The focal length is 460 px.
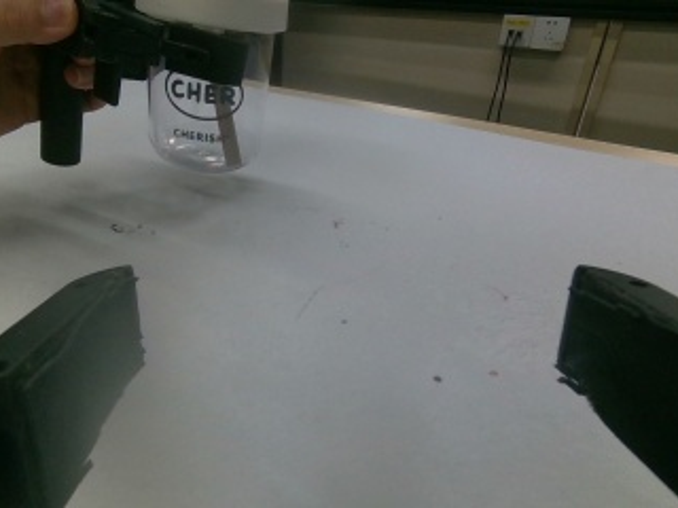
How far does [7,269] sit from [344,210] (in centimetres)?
19.0

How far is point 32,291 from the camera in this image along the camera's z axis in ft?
0.695

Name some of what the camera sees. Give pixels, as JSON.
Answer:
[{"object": "clear jar", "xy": [206, 117]}]

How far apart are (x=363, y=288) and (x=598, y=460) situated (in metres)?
0.113

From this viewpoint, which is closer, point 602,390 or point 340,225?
point 602,390

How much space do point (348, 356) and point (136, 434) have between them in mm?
82

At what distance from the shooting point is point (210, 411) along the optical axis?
159 millimetres

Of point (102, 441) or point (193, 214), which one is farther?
point (193, 214)

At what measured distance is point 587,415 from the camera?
166 millimetres

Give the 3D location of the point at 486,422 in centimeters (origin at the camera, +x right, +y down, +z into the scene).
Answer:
(5.0, 5.8, 16.1)

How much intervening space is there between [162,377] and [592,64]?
4.775 ft

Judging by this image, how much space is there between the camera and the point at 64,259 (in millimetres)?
236

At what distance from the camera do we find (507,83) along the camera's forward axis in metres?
1.407

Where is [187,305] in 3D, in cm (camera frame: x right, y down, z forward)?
(-7.0, 2.4, 20.7)

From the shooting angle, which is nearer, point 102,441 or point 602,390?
point 602,390

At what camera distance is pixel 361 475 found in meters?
0.143

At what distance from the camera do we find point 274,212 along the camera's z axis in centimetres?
28.7

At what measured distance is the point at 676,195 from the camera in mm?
328
